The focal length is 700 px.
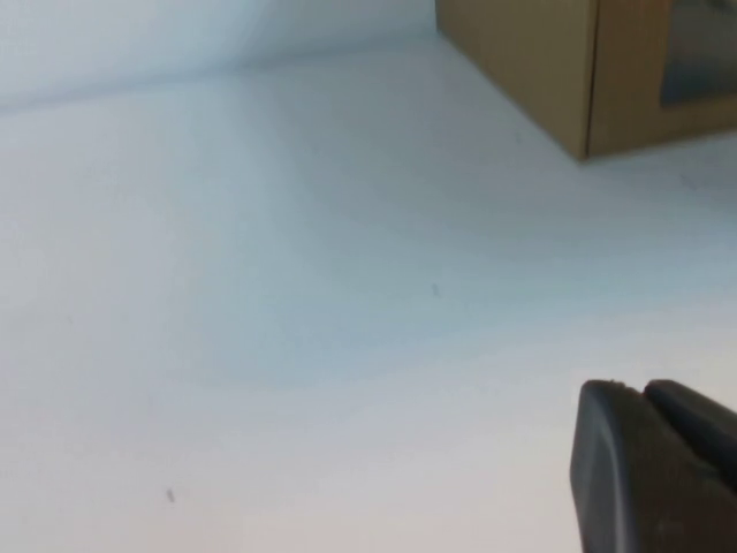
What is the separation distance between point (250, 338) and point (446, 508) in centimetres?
14.3

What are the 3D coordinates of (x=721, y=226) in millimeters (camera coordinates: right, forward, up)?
(200, 391, 33)

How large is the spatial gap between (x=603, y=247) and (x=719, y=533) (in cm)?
33.3

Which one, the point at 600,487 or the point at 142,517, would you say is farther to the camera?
the point at 142,517

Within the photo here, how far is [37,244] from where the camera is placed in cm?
46.4

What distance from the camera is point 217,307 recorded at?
385 mm

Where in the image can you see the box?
(553, 59)

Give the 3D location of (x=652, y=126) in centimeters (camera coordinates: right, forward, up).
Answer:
(18.8, 45.4, 10.3)

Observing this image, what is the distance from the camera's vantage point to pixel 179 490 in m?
0.286

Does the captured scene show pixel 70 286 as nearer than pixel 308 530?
No

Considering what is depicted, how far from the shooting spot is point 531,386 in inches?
12.21

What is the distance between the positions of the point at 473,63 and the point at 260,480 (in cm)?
46.1

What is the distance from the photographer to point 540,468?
0.900ft

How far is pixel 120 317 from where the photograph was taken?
1.276 feet

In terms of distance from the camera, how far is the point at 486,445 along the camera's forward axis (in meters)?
0.287

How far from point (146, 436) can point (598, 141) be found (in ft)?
1.074

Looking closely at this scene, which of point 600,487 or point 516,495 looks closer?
point 600,487

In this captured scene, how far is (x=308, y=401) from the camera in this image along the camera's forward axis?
0.318 m
